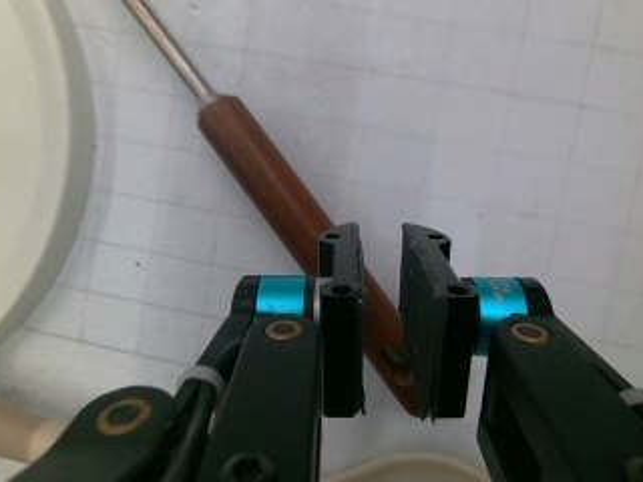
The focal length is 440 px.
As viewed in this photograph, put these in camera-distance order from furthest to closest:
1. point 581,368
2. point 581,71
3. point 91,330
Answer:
point 91,330
point 581,71
point 581,368

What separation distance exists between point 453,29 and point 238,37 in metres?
0.076

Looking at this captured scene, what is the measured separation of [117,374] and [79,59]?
0.389 feet

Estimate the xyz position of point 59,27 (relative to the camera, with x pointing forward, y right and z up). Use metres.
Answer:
(0.157, -0.093, 0.076)

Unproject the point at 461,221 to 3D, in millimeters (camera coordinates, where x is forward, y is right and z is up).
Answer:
(152, 49, 7)

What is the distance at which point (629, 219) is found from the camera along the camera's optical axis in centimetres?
14.5

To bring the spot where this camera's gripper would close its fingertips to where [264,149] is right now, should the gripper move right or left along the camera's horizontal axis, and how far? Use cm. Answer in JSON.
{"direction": "left", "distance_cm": 3.2}

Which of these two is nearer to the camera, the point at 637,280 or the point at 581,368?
the point at 581,368

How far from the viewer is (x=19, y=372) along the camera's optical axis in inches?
6.90

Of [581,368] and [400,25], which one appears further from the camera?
[400,25]

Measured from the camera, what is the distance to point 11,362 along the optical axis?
17.5 cm

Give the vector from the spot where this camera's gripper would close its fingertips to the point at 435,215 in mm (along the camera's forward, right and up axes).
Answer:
(39, 26, 16)

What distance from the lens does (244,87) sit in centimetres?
15.8

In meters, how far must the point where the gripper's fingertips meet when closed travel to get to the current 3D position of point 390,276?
0.044

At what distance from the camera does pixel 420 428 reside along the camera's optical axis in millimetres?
157

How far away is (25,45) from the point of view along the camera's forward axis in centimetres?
15.5

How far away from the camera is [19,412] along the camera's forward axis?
156mm

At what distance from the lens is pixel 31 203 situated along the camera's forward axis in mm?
158

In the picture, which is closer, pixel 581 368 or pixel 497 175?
pixel 581 368

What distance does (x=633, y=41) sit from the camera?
14.1 centimetres

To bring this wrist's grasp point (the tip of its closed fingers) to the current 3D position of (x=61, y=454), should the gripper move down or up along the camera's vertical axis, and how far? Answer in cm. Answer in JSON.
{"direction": "down", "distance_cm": 1.8}

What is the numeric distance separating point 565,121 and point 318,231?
0.093m

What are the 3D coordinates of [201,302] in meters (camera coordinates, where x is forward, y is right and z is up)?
(0.164, -0.044, -0.023)

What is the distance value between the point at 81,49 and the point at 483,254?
16.4cm

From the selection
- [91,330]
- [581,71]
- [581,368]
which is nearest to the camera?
[581,368]

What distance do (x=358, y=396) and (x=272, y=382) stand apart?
2.5 centimetres

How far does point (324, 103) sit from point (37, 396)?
159 millimetres
